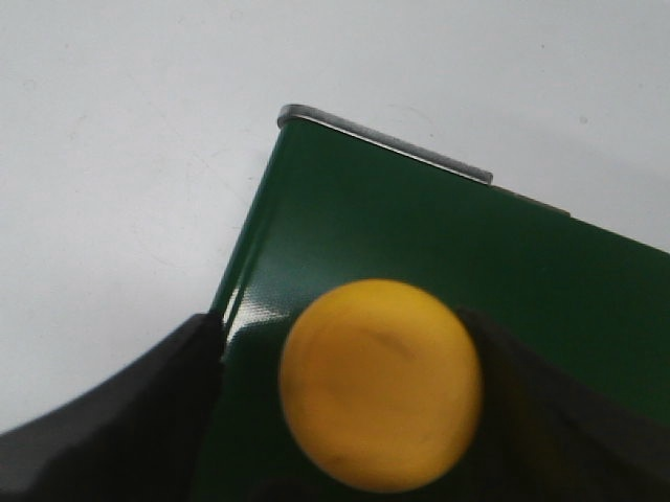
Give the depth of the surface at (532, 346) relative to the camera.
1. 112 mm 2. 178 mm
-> 2.
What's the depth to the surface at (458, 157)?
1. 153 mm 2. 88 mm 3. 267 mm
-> 3.
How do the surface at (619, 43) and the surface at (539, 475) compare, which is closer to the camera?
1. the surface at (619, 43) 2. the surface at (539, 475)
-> 2.
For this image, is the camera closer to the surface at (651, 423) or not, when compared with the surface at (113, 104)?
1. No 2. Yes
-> 2.
